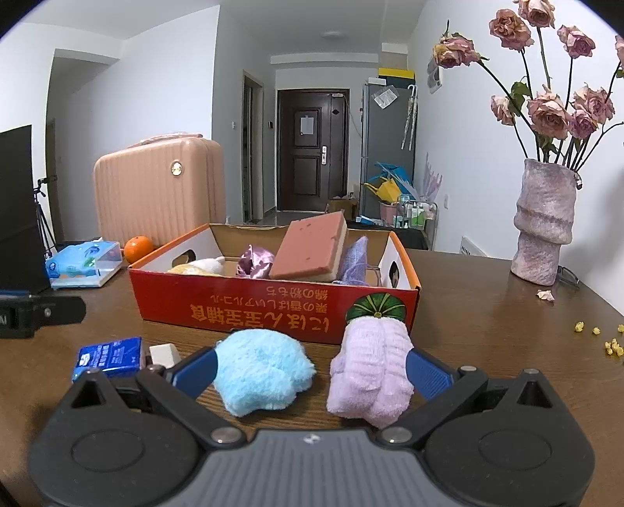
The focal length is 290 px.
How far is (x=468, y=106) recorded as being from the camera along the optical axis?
3.857 feet

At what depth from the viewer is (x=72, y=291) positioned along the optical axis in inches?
15.07

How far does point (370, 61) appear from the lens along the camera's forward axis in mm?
3369

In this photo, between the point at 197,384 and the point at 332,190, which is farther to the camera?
the point at 332,190

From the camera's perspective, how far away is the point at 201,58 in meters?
2.045

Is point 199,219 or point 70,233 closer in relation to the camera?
point 199,219

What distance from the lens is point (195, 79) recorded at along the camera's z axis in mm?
2145

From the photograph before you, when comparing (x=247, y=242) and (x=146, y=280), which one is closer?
(x=146, y=280)

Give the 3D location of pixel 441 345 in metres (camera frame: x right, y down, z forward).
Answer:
(0.141, 0.070, 0.292)

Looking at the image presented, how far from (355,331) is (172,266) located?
0.284m

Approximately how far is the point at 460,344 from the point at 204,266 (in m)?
0.330

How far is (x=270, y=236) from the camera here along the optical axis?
487mm

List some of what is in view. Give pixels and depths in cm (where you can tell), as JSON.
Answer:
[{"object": "red cardboard box", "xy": [272, 307], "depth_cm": 28.3}, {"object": "fluffy blue cloth", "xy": [263, 374], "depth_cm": 20.6}, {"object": "pink sponge", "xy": [312, 249], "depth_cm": 30.7}, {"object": "fluffy lilac cloth", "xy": [371, 374], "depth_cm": 18.1}, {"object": "purple satin cloth", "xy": [256, 261]}]

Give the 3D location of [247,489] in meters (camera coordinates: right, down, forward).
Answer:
(-0.011, 0.036, 0.040)

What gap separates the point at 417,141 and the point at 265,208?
7.963 feet

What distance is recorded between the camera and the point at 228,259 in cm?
51.0

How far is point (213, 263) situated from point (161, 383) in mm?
323

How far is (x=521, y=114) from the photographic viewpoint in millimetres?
332
